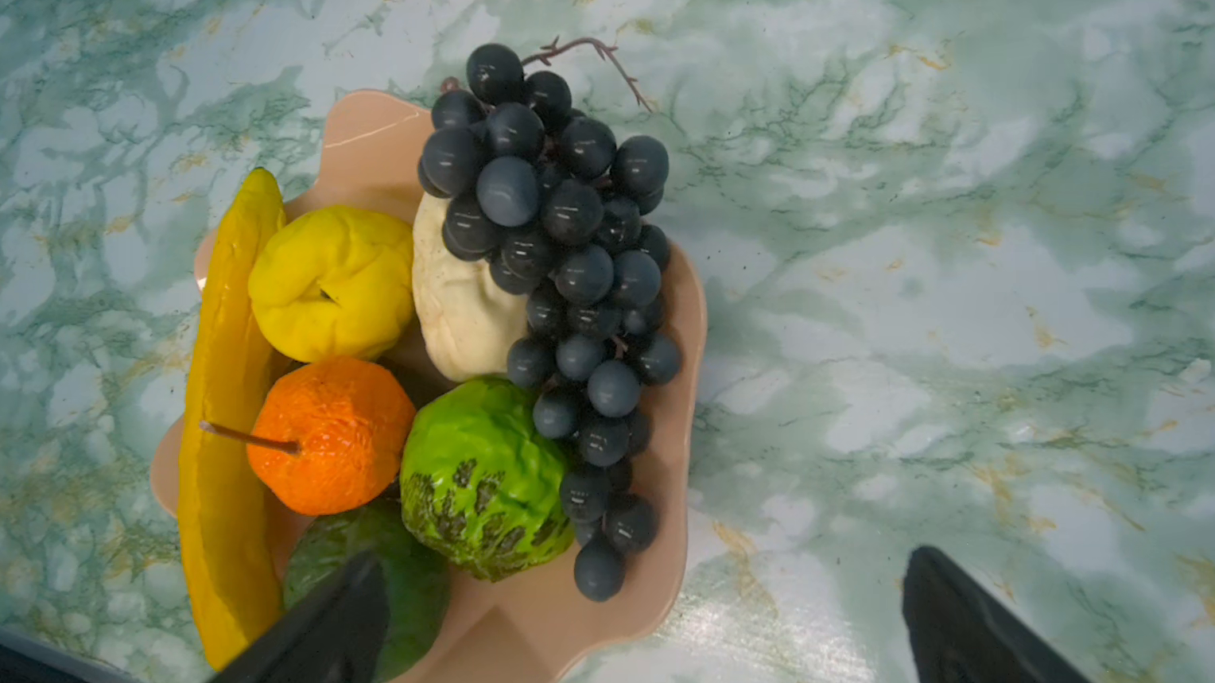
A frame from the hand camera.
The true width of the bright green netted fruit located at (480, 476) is 5.9 centimeters.
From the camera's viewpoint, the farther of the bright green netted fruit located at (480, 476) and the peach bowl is the peach bowl.
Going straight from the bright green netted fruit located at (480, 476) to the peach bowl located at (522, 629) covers 7.5 centimeters.
